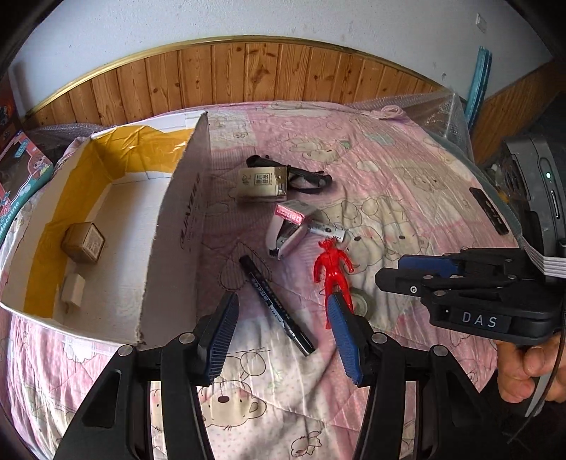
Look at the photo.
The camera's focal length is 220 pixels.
1. What distance is the point at 158,323 from the camera at?
113 mm.
2. From this vantage point, how far off is the point at 376,184?
378 mm.
3. Depth to the point at 189,164, please.
200 mm.
4. From the camera, how far is the point at 449,187?
434 mm.
5. Measure the straight-line distance from the point at 449,187 to the point at 414,278.
485 mm.
